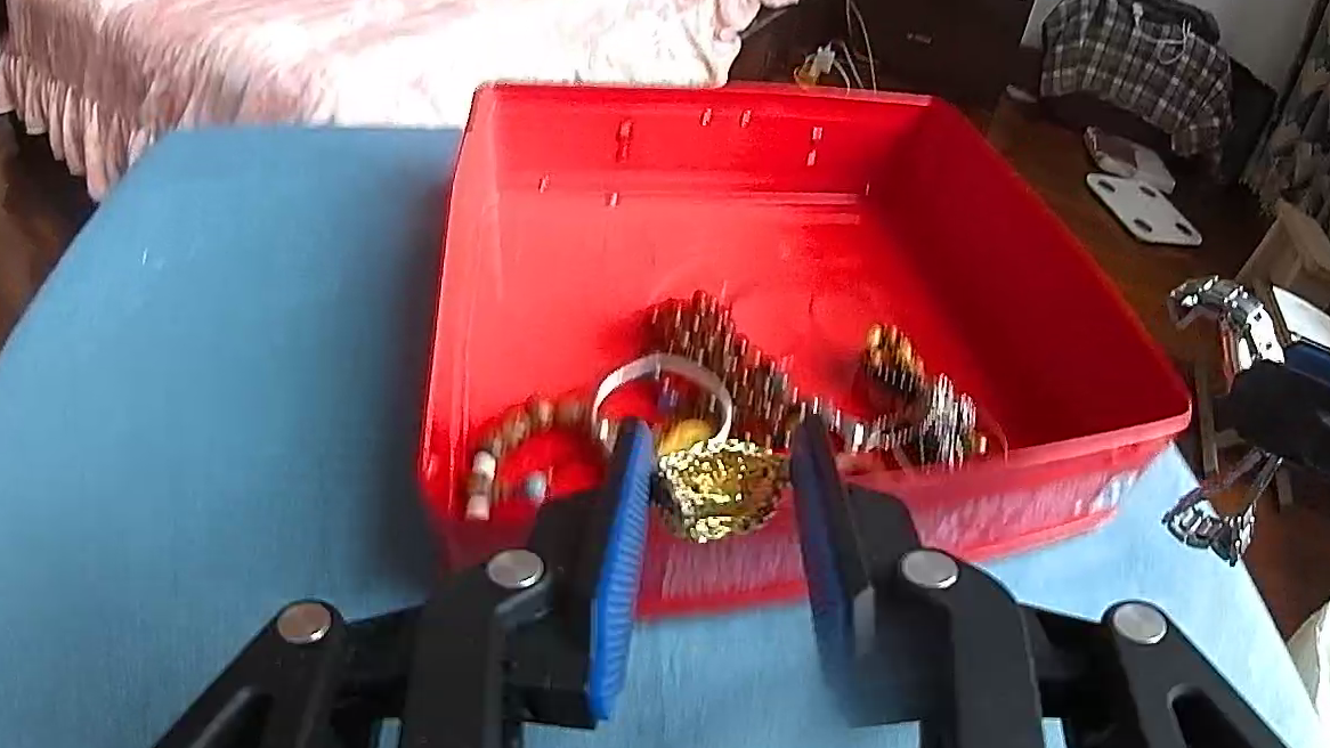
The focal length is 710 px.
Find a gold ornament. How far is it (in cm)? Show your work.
Position in the image: (718, 495)
Edge pixels: (714, 442), (735, 533)
Size in pixels = sqrt((735 - 714)^2 + (533 - 442)^2) = 93 px
Physical size: about 1.7 cm
Distance = focal length * physical size / size in pixels = 710 * 1.7 / 93 = 13.0 cm
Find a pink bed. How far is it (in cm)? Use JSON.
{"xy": [375, 2], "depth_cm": 68.0}
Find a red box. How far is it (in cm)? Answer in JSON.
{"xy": [832, 128], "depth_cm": 36.3}
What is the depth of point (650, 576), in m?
0.175
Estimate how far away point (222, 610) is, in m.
0.159
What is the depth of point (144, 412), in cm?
20.4
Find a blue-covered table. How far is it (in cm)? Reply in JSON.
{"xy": [204, 379], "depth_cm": 22.4}
